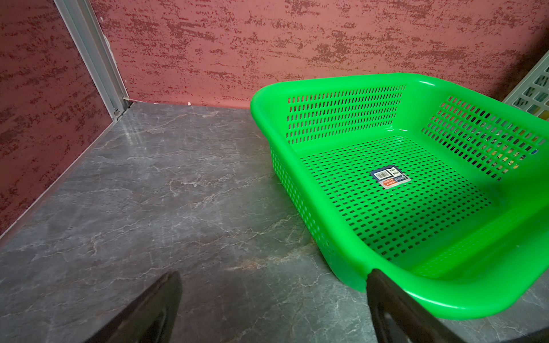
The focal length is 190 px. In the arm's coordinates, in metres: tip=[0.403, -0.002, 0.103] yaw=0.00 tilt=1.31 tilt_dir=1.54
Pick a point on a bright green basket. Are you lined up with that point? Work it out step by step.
Bright green basket: at (386, 208)
Where the gripper would land if it went straight down: (261, 326)
Gap right in the picture ≈ 0.163 m
Gap up in the picture ≈ 0.121 m
Picture right, in the arm's axes = (cos(yaw), sin(yaw)) = (cos(0.00), sin(0.00)) = (1.000, 0.000)
Picture up, in the arm's axes = (-sin(yaw), cos(yaw)) = (0.000, 1.000)
Move = gap right * picture right + gap up * picture up = 0.163 * (1.000, 0.000) + 0.121 * (0.000, 1.000) = (0.163, 0.121) m
Target = tip + move = (0.403, -0.002) + (0.163, 0.121) = (0.566, 0.119) m
Length of the move = sqrt(0.163^2 + 0.121^2) = 0.203 m
Lined up (within 0.02 m)? 0.203 >= 0.02, so no
